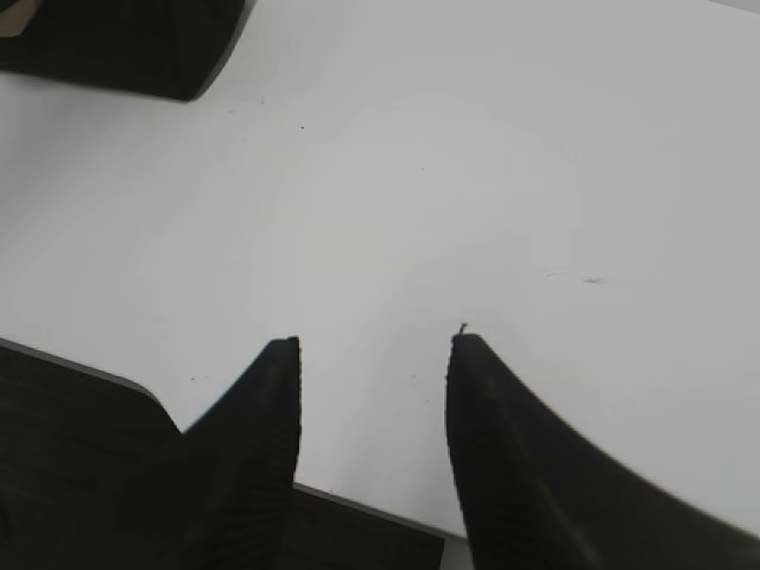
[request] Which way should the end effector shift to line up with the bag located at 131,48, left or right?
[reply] left
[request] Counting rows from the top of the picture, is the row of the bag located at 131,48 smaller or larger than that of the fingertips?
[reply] smaller
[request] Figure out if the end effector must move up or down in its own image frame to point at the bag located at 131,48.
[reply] up
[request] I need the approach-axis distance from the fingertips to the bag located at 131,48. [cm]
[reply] 34.5 centimetres
